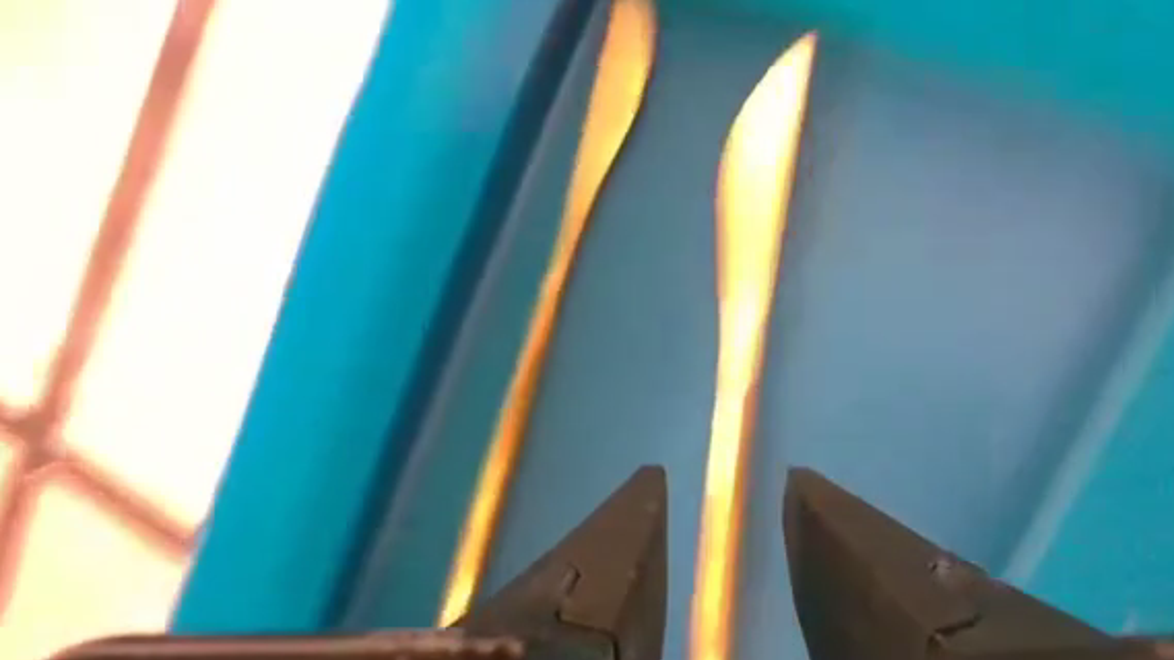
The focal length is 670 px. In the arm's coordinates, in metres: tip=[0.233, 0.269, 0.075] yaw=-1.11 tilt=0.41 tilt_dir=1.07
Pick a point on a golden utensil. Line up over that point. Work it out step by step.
Golden utensil: at (754, 186)
Spot straight below the gripper: (770, 444)
Error right in the image ≈ -0.004 m
Error up in the image ≈ 0.069 m
Image right, in the arm's axes = (cos(yaw), sin(yaw)) = (cos(-1.11), sin(-1.11)) = (0.445, -0.896)
Image up, in the arm's axes = (-sin(yaw), cos(yaw)) = (0.896, 0.445)
Move = error right × image right + error up × image up = -0.004 × (0.445, -0.896) + 0.069 × (0.896, 0.445) = (0.060, 0.034) m
Target = tip + move = (0.233, 0.269) + (0.060, 0.034) = (0.293, 0.303) m
Distance to move = √(0.060² + 0.034²) = 0.069 m
Lined up to begin with (within 0.02 m)? 0.069 ≥ 0.02, so no
